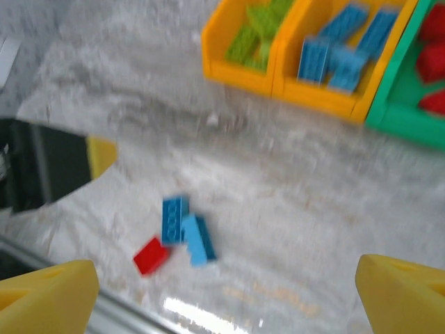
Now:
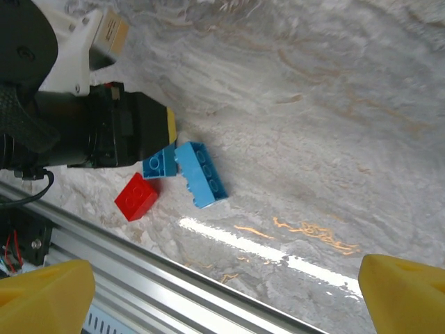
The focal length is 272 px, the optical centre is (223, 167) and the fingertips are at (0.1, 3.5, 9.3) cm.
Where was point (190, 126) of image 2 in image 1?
[194, 208]
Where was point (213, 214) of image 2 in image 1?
[206, 278]
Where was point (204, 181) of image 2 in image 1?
[201, 246]
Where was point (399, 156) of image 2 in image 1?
[342, 238]
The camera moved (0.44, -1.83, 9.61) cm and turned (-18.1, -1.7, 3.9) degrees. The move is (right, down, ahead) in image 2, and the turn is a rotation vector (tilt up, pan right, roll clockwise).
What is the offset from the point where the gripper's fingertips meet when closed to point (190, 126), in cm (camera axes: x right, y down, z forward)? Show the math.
Match in image 1: (194, 208)
Lens distortion: small, but the parallax is too slight for a reliable depth
Depth by eye ≈ 29.6 cm
Right of the camera = (x − centre x) × depth / focal length = (190 − 223) × 29.6 / 272 = -3.6 cm
Down from the camera = (y − centre y) × depth / focal length = (126 − 167) × 29.6 / 272 = -4.5 cm
From the fingertips = (right, down, depth) − fingertips = (-3.6, -4.5, 29.6) − (0.1, 3.5, 9.3) = (-3.7, -8.0, 20.3) cm
Between the fingers? no
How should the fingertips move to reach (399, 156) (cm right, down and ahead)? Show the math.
Match in image 1: (342, 238)
Lens distortion: small
With the camera's turn undone = (342, 238) rotated by (18.1, 1.7, -3.9) degrees = (350, 143)
Parallax in x = 350 − 399 = -49 px
Pixels from centre = 350 − 223 = 127 px
Depth = (focal length × move right − pixels from centre × move ahead) / parallax = (272 × 0.44 − 127 × 9.61) / (-49) = (119.68 − 1220.47) / (-49) = -1100.79 / (-49) = 22.5 cm
Right of the camera = (x − centre x) × depth / focal length = (399 − 223) × 22.5 / 272 = 14.6 cm
Down from the camera = (y − centre y) × depth / focal length = (156 − 167) × 22.5 / 272 = -0.9 cm
From the fingertips = (right, down, depth) − fingertips = (14.6, -0.9, 22.5) − (0.1, 3.5, 9.3) = (14.5, -4.4, 13.2) cm
Between the fingers? no
